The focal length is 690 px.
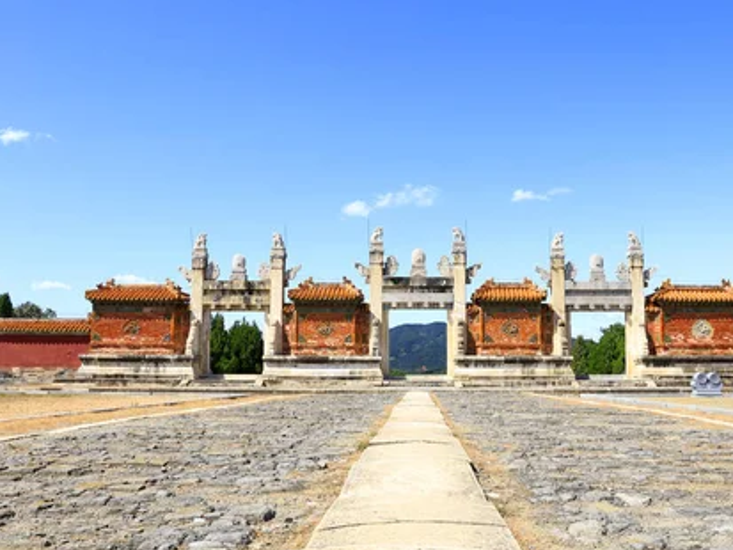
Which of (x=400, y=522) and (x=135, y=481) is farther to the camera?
(x=135, y=481)

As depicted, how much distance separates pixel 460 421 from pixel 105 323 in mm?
28064

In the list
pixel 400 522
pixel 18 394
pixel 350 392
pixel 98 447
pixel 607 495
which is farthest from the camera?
pixel 350 392

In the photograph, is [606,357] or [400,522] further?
[606,357]

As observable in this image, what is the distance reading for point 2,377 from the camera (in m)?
34.3

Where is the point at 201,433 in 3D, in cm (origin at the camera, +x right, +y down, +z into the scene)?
(-197, 191, 840)

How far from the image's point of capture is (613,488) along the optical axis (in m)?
4.34

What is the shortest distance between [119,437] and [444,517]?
5986 mm

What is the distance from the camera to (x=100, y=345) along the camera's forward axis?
114 feet

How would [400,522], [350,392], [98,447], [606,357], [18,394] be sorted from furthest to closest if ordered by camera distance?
1. [606,357]
2. [350,392]
3. [18,394]
4. [98,447]
5. [400,522]

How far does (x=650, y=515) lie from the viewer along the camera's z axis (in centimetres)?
353

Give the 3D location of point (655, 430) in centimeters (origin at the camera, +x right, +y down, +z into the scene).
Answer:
(377, 203, 871)

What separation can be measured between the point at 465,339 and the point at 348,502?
98.6ft

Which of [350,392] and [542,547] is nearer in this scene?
[542,547]

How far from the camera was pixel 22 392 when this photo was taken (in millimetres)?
25146

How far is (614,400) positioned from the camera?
19.0m

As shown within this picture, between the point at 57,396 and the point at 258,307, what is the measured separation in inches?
537

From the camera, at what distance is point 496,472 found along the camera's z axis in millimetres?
5085

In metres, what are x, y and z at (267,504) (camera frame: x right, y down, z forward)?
(-0.56, 1.31, 3.95)

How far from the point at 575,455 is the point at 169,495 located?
3626mm

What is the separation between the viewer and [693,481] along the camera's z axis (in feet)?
15.1

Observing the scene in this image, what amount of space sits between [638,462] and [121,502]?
13.2 ft

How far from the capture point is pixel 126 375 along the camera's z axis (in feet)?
110
